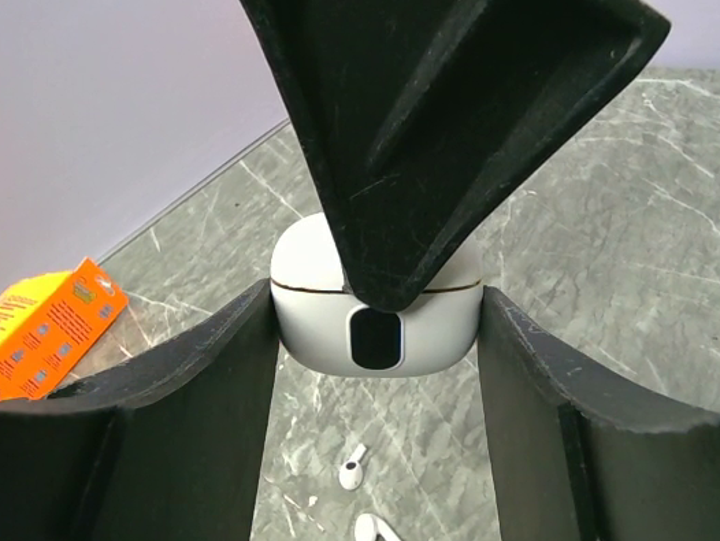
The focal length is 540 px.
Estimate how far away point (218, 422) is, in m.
0.094
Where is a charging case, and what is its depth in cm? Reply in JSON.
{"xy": [334, 336], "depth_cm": 13.0}
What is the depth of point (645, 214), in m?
0.454
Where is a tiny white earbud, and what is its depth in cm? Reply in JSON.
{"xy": [371, 525], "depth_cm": 31.3}
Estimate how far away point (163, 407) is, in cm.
7.4
